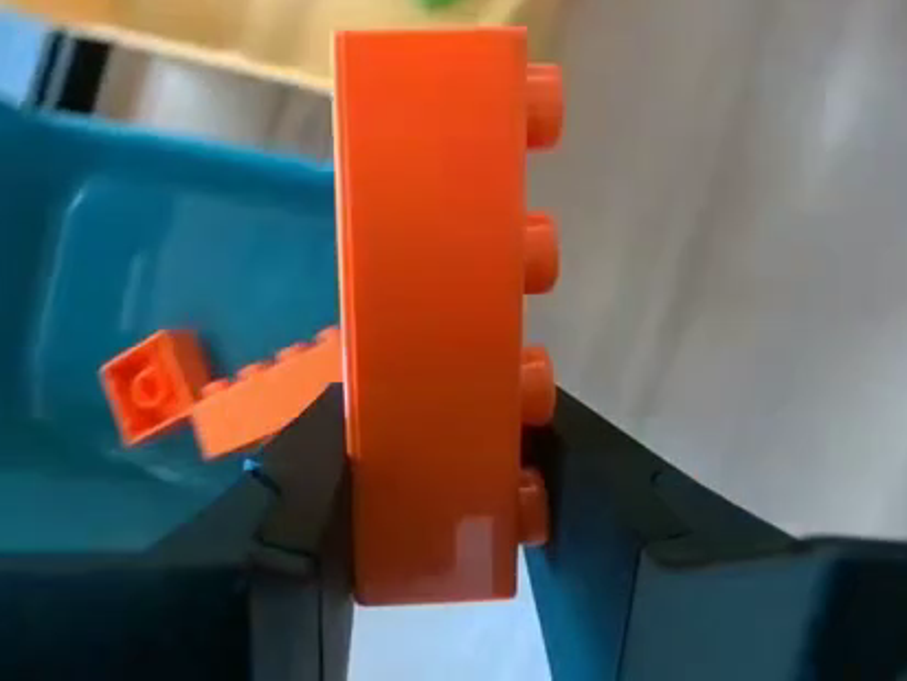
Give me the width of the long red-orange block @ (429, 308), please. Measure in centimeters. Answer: Probably around 2.1 cm.
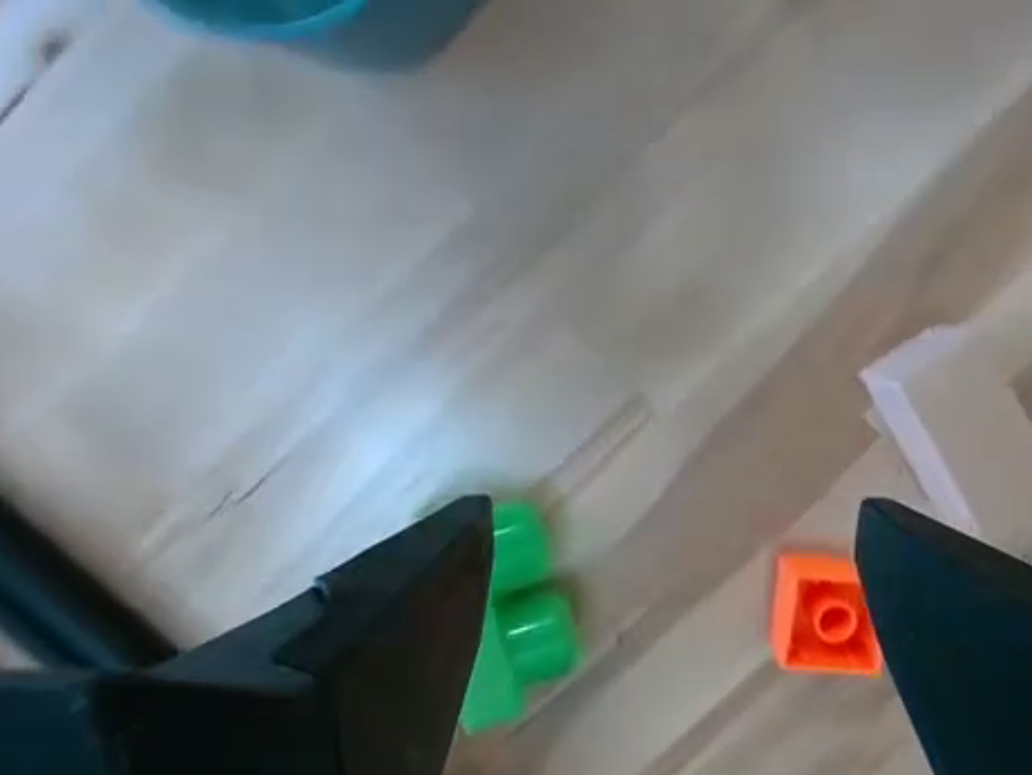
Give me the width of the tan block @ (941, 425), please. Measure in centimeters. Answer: Probably around 3.9 cm.
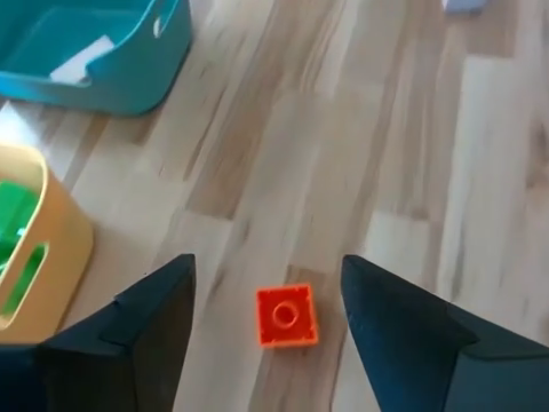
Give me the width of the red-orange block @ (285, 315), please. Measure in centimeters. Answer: Probably around 3.2 cm.
